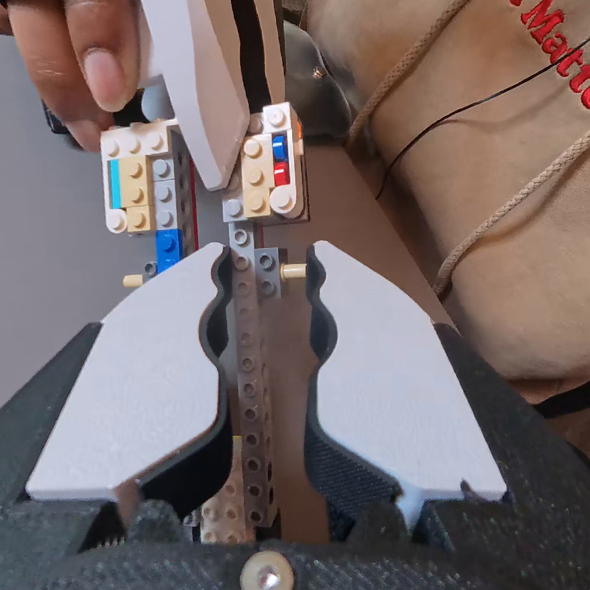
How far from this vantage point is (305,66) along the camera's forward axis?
31.8 cm

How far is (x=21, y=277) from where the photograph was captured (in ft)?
0.557

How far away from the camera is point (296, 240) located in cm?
26.0

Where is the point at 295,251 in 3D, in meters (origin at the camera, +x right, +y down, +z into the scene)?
(-0.002, -0.027, 0.256)

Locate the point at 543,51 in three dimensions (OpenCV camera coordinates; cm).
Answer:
(13.4, -13.4, 24.5)

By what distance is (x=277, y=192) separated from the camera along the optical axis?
126mm

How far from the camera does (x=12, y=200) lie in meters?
0.179

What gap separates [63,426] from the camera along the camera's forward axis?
0.070 metres

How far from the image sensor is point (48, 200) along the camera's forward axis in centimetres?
18.8

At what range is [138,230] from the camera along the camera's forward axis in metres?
0.133

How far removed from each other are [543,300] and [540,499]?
0.774ft

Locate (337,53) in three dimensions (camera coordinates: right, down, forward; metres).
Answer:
(0.031, -0.187, 0.335)

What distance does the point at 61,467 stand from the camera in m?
0.065
